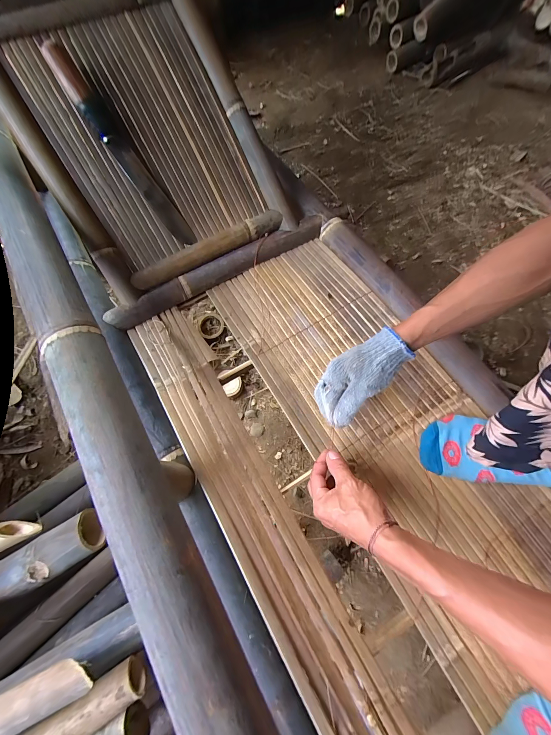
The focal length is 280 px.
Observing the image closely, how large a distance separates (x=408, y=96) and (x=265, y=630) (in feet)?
6.573

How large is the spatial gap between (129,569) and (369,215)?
1.217 m

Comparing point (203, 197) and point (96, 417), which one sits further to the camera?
point (203, 197)

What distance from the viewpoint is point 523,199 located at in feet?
3.580

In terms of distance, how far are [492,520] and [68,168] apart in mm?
901

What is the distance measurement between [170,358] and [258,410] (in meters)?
0.356

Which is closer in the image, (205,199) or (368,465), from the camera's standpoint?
(368,465)

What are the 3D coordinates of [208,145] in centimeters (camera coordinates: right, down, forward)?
(-13.0, -42.7, 54.1)

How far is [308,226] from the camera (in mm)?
619

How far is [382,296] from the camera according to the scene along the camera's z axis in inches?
21.89

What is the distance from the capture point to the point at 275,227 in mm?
609

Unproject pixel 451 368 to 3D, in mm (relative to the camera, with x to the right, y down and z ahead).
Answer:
(313, 2, 498)

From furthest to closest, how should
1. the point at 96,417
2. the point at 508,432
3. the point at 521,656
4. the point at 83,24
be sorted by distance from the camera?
the point at 83,24
the point at 96,417
the point at 508,432
the point at 521,656

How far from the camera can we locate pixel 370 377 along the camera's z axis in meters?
0.354

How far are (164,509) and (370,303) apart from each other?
48.5 cm

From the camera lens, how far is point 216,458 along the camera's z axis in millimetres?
448

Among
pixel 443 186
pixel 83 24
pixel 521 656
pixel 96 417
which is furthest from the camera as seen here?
pixel 443 186

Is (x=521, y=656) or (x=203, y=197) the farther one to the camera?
(x=203, y=197)

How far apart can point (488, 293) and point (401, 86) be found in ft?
5.494

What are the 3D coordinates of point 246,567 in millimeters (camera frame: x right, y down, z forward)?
(-40, 282, 396)

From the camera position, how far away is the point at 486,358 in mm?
849

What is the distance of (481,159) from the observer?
1165 mm

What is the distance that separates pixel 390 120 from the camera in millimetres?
1278
